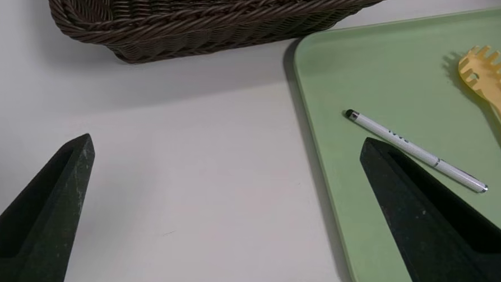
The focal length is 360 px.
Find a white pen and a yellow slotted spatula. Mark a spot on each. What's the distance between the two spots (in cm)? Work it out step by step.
White pen: pixel (362, 120), depth ~ 34.4 cm
Yellow slotted spatula: pixel (481, 73), depth ~ 35.3 cm
Gap across the image ~ 13.2 cm
Depth gap = 35.3 - 34.4 = 0.9 cm
Distance = sqrt(gap across the image**2 + depth gap**2) = sqrt(13.2**2 + 0.9**2) = 13.2 cm
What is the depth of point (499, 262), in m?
0.073
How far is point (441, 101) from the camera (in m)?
0.357
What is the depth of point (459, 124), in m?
0.349
